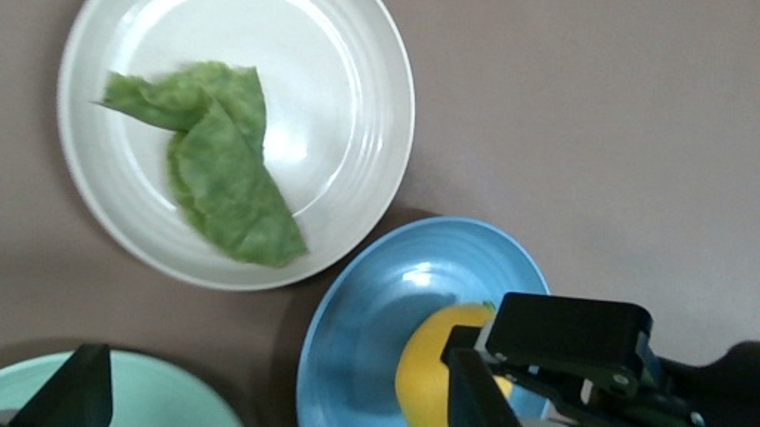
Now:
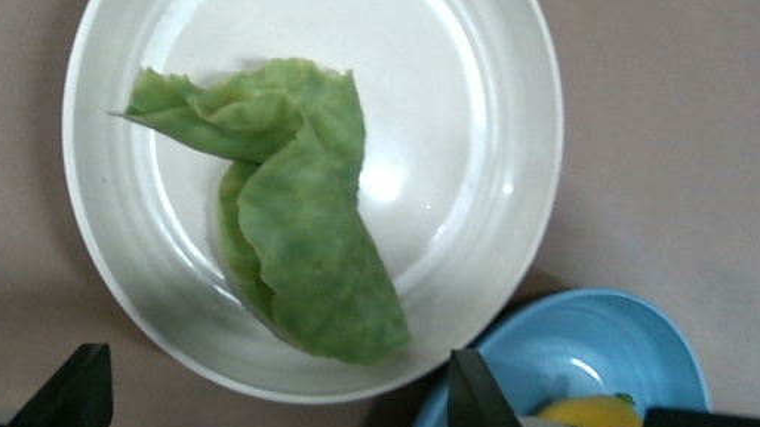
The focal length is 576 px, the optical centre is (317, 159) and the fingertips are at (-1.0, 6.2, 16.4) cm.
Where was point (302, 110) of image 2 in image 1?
[214, 94]
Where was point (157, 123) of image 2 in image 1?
[122, 108]
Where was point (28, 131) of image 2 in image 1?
[40, 116]
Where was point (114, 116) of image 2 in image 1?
[94, 104]
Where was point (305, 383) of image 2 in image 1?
[232, 277]
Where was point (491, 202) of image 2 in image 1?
[368, 156]
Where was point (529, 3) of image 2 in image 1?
[385, 15]
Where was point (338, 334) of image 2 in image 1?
[250, 244]
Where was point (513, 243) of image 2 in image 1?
[384, 183]
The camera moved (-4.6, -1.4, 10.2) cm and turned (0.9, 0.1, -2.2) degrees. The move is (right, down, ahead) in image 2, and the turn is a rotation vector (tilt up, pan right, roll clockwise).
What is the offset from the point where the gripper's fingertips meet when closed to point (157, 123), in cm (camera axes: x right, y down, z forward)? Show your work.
Same point in image 1: (122, 108)
Lens distortion: small
Without the rotation = (122, 108) rotated by (-0.9, -0.1, 2.2) degrees = (123, 110)
Parallax in x = 123 - 157 = -34 px
Pixels from centre = 123 - 317 = -194 px
Depth = (focal length * move right - pixels from centre * move ahead) / parallax = (576 * (-4.6) - (-194) * 10.2) / (-34) = (-2649.6 - (-1978.8)) / (-34) = -670.8 / (-34) = 19.7 cm
Right of the camera = (x - centre x) * depth / focal length = (157 - 317) * 19.7 / 576 = -5.5 cm
Down from the camera = (y - centre y) * depth / focal length = (123 - 159) * 19.7 / 576 = -1.2 cm
Offset = (right, down, depth) - fingertips = (-5.5, -1.2, 19.7) - (-1.0, 6.2, 16.4) = (-4.5, -7.4, 3.3) cm
Between the fingers? no
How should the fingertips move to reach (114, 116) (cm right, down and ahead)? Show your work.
Same point in image 1: (94, 104)
Lens distortion: small, but the parallax is too slight for a reliable depth
Estimated depth: about 18.2 cm
Right of the camera = (x - centre x) * depth / focal length = (114 - 317) * 18.2 / 576 = -6.4 cm
Down from the camera = (y - centre y) * depth / focal length = (116 - 159) * 18.2 / 576 = -1.4 cm
Offset = (right, down, depth) - fingertips = (-6.4, -1.4, 18.2) - (-1.0, 6.2, 16.4) = (-5.4, -7.6, 1.8) cm
Between the fingers? no
